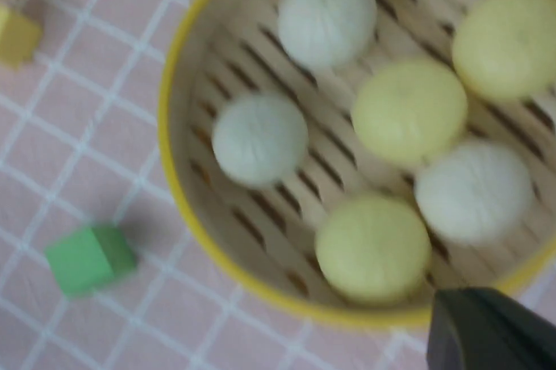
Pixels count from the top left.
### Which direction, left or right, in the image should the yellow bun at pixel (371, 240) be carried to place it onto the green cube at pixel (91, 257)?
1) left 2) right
1) left

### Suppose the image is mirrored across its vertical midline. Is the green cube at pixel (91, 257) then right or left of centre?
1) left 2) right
2) right

